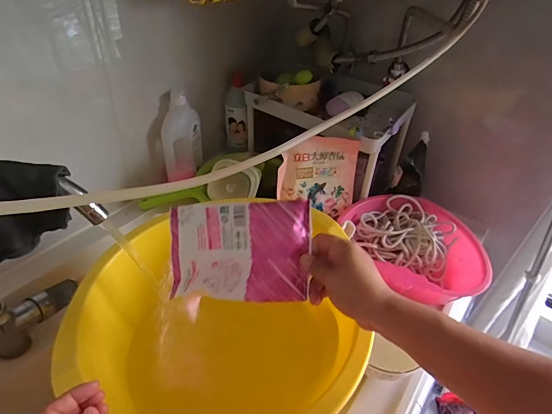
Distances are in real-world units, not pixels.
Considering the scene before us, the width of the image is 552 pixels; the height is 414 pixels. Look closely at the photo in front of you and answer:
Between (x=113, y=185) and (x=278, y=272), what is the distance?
0.459 m

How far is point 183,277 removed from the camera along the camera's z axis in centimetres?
46.1

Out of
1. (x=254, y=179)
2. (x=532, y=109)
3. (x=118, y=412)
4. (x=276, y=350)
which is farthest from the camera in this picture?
(x=532, y=109)

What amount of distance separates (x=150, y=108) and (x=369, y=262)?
0.559m

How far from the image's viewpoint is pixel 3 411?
0.527m

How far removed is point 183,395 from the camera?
508mm

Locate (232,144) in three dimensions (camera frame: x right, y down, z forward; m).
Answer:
(-0.109, -0.157, 0.918)

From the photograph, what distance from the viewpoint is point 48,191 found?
37.9cm

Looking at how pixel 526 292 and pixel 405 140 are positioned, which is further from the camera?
pixel 526 292

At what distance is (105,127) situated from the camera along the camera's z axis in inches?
26.31

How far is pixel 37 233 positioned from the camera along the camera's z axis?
0.415 meters

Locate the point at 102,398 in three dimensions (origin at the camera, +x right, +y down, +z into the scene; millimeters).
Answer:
(-161, 177, 338)

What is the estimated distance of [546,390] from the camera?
0.286 m

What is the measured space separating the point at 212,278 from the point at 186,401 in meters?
0.203

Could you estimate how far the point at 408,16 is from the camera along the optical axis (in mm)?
696

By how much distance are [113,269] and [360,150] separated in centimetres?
47.9

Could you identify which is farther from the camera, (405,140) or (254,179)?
(405,140)

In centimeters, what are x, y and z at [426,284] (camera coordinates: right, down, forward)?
(25.5, 13.1, 62.2)

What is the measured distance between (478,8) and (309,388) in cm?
56.5

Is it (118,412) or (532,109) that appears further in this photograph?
(532,109)

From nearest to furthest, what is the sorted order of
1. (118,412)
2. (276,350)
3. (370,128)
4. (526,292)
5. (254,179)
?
(118,412), (276,350), (254,179), (370,128), (526,292)

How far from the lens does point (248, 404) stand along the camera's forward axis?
0.518 metres

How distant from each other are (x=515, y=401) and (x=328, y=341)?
0.294 m
